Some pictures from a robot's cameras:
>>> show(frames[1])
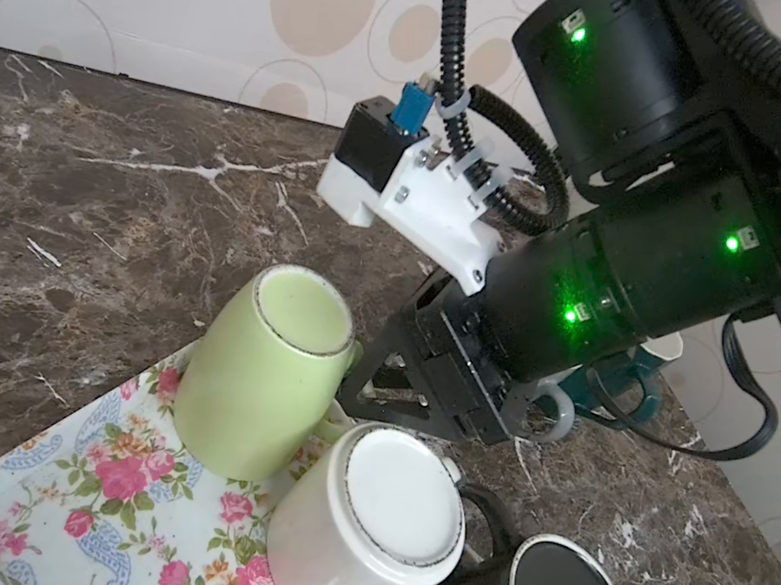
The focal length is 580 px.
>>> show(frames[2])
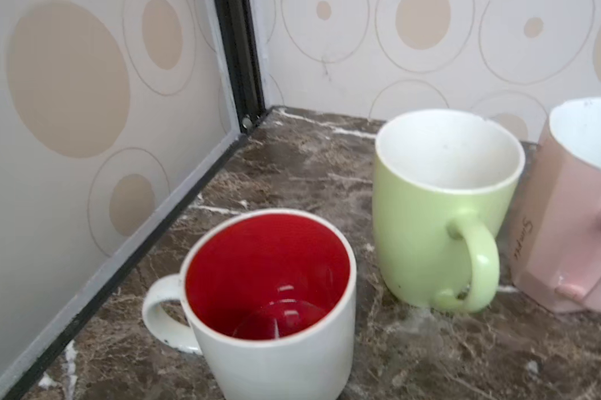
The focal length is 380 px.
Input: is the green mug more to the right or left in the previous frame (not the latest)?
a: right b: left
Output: b: left
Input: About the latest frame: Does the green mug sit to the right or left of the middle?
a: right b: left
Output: a: right
